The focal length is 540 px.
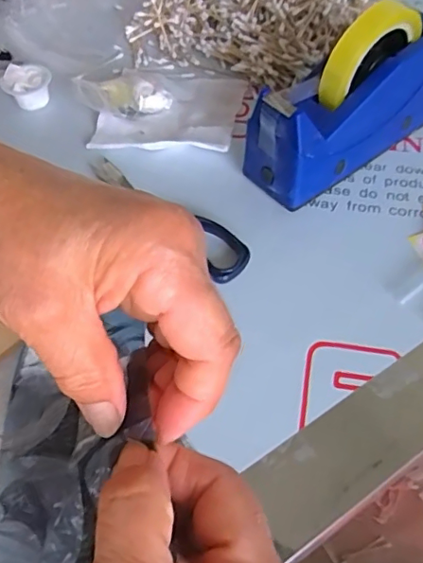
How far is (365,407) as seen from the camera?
0.378 meters

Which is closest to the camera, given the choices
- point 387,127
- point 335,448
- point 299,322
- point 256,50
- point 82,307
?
point 82,307

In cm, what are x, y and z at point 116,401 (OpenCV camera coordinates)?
(-3.4, 4.3, 19.3)

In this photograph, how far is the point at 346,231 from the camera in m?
0.478

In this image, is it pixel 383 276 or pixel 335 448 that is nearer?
pixel 335 448

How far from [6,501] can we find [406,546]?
0.704 metres

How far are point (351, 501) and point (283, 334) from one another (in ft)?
0.445

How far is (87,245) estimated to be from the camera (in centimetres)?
16.7

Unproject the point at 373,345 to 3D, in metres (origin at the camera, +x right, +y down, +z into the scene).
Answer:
(0.121, 0.048, 0.405)

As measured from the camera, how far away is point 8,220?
0.168 meters

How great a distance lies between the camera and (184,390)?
0.606 feet

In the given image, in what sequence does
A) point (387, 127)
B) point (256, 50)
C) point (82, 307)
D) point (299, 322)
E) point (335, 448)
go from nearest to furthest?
point (82, 307)
point (335, 448)
point (299, 322)
point (387, 127)
point (256, 50)

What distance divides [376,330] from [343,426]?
0.083 meters

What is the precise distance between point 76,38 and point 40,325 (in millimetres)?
585

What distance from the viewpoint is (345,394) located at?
385mm

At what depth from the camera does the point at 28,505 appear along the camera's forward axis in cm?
19.1

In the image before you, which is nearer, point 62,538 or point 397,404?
point 62,538

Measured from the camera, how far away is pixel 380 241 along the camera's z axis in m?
0.463

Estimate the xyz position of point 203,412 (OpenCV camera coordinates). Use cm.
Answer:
(-0.3, 4.5, 18.7)

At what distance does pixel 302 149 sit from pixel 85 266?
12.05 inches

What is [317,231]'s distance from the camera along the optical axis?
485 millimetres

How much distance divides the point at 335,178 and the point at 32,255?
36.9cm

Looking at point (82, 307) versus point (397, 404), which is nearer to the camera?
point (82, 307)
